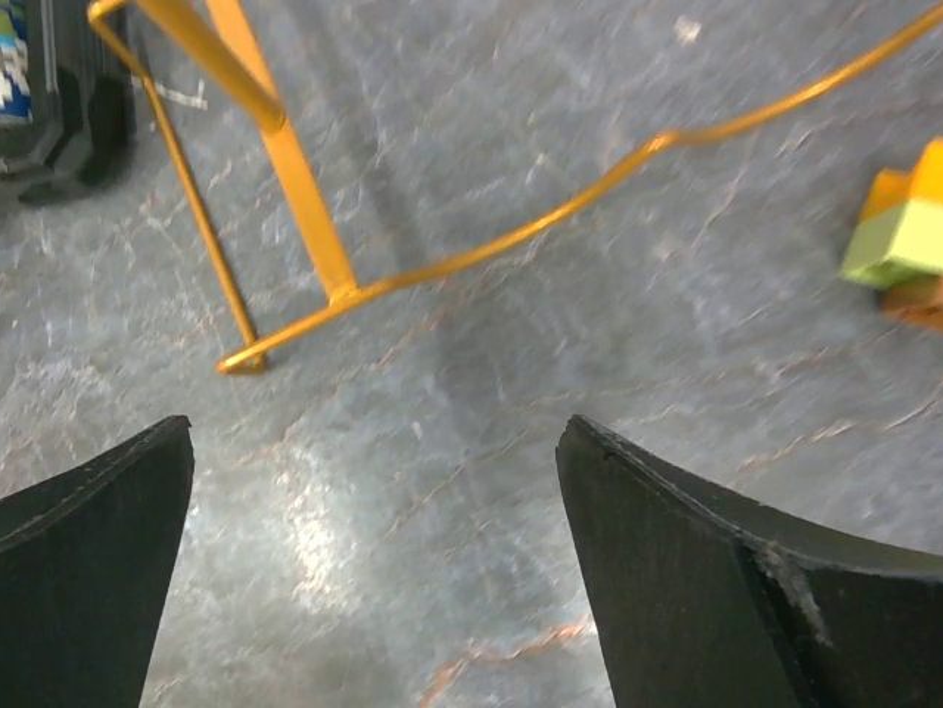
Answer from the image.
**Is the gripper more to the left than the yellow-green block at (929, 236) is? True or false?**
True.

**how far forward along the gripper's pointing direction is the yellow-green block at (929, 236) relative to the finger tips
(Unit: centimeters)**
6.9 cm.

